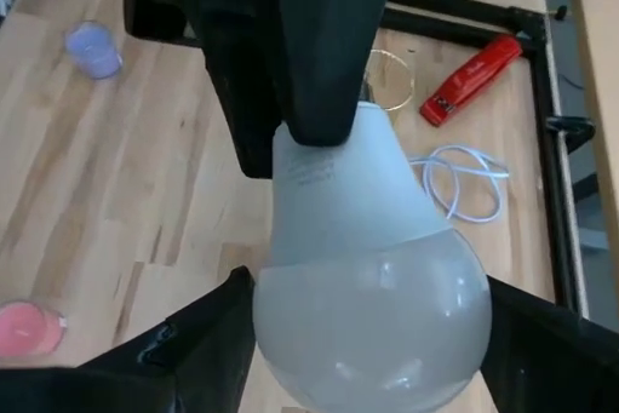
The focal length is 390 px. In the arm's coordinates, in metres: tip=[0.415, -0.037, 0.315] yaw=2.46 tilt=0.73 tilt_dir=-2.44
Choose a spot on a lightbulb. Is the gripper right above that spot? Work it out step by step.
Lightbulb: at (372, 315)
Spot straight below the gripper: (362, 287)
Error right in the image ≈ -0.005 m (measured in the arm's xy plane; from this camera angle, the point appears right of the landing spot)
Error up in the image ≈ -0.012 m
Image right, in the arm's axes = (cos(yaw), sin(yaw)) = (cos(2.46), sin(2.46)) = (-0.777, 0.630)
Image up, in the arm's axes = (-sin(yaw), cos(yaw)) = (-0.630, -0.777)
Move = error right × image right + error up × image up = -0.005 × (-0.777, 0.630) + (-0.012) × (-0.630, -0.777) = (0.011, 0.006) m
Goal = tip + move = (0.415, -0.037) + (0.011, 0.006) = (0.426, -0.031) m
Distance to move = √(0.011² + 0.006²) = 0.013 m
Lined up (within 0.02 m)? 0.013 < 0.02, so yes
